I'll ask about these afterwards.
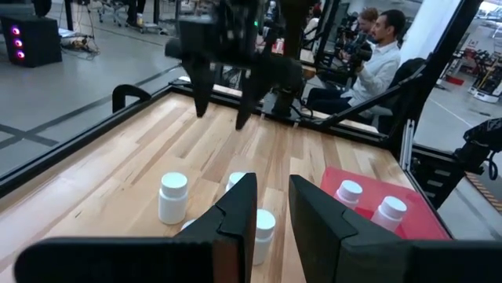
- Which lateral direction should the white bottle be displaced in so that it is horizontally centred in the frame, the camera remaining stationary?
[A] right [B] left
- A
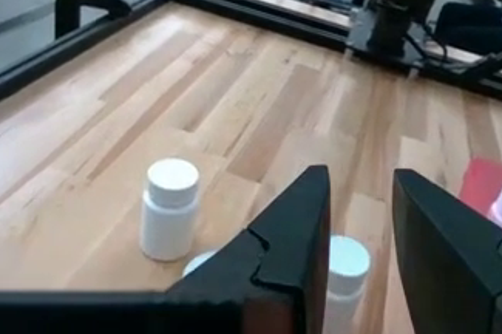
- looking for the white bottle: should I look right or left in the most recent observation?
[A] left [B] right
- A
